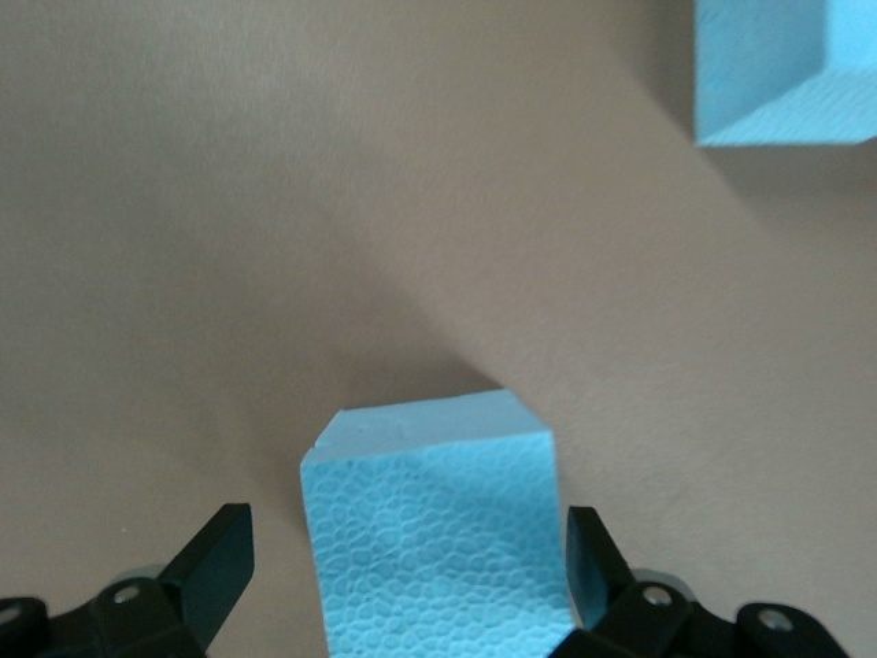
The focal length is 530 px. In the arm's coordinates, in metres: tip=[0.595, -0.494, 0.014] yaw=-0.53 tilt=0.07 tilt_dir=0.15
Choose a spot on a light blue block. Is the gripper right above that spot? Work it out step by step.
Light blue block: pixel (432, 536)
Where the gripper would land: (409, 535)
Error right in the picture ≈ 0.006 m
Error up in the picture ≈ 0.016 m
Picture right, in the arm's axes = (cos(yaw), sin(yaw)) = (cos(-0.53), sin(-0.53)) = (0.863, -0.506)
Picture up, in the arm's axes = (-sin(yaw), cos(yaw)) = (0.506, 0.863)
Move = error right * picture right + error up * picture up = 0.006 * (0.863, -0.506) + 0.016 * (0.506, 0.863) = (0.013, 0.011) m
Goal = tip + move = (0.595, -0.494) + (0.013, 0.011) = (0.608, -0.483) m
Distance to move = sqrt(0.013^2 + 0.011^2) = 0.017 m
Lined up (within 0.02 m)? 0.017 < 0.02, so yes
